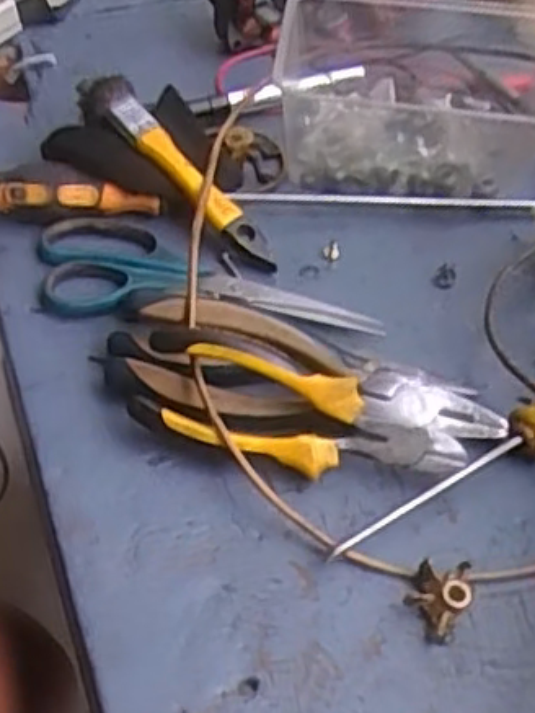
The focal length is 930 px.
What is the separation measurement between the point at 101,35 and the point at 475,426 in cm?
45.7

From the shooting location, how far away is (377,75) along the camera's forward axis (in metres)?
0.68

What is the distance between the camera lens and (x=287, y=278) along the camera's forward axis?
0.56 meters

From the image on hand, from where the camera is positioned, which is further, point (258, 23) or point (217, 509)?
point (258, 23)

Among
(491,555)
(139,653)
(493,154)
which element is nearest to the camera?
(139,653)

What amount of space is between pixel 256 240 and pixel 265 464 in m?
0.16

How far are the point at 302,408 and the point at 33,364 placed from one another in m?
0.15

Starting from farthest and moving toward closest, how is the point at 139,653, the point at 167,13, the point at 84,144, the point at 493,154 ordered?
the point at 167,13 → the point at 493,154 → the point at 84,144 → the point at 139,653

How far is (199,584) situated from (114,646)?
1.95 inches

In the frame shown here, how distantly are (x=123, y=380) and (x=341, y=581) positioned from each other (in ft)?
0.50

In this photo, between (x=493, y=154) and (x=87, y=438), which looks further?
(x=493, y=154)

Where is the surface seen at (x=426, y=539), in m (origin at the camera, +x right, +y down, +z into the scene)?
(0.076, 0.088, 0.450)

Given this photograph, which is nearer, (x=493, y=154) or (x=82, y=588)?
(x=82, y=588)

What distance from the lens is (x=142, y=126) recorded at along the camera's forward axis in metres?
0.58

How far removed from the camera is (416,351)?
528mm

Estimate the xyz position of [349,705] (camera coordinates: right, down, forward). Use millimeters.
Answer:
(36, 150, 392)

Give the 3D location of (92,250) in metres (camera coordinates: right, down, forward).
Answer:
(-0.105, -0.063, 0.563)

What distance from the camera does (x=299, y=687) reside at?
396 mm

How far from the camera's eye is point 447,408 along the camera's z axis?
0.48 meters

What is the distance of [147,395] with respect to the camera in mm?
469

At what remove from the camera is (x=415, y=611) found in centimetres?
41.9

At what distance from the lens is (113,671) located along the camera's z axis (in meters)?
0.39
